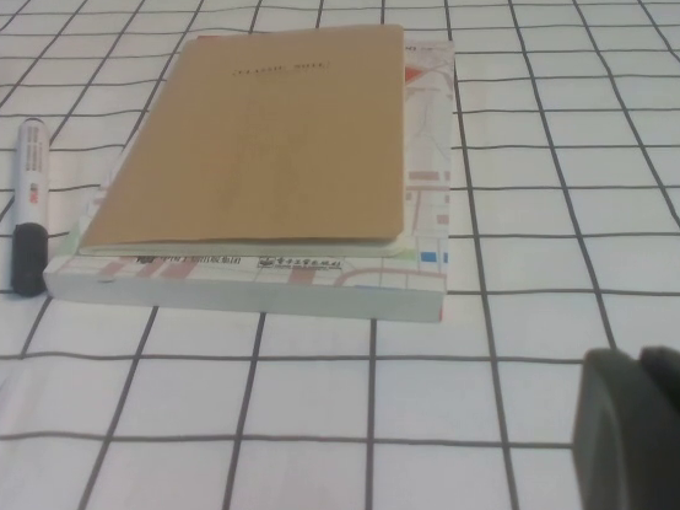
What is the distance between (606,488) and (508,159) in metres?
0.319

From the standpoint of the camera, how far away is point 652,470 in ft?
0.258

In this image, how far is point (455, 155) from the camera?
409 mm

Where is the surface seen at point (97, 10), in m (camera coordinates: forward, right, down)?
(0.594, -0.191, -0.193)

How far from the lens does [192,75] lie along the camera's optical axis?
1.461 feet

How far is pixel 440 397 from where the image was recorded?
0.922ft

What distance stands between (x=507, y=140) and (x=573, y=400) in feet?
0.607

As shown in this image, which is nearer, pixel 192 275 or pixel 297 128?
pixel 192 275

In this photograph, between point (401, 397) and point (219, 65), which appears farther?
point (219, 65)

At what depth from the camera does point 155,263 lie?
324 mm

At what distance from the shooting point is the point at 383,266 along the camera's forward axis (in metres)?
0.315

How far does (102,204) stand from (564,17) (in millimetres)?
364

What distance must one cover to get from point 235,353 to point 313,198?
81 millimetres

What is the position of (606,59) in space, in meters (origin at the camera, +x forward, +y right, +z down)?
(0.488, 0.175, -0.128)

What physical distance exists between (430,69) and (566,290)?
189mm

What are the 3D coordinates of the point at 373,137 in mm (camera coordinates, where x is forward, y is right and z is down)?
(374, 17, -60)

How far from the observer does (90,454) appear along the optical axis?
0.883 feet

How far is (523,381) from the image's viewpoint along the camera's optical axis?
285 millimetres

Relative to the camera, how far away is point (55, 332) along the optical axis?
1.043ft

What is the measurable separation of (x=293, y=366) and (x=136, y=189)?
0.125 m

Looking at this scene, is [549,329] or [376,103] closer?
[549,329]

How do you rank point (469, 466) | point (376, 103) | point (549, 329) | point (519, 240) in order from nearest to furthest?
point (469, 466)
point (549, 329)
point (519, 240)
point (376, 103)

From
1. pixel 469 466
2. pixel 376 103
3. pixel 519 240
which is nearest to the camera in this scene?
pixel 469 466
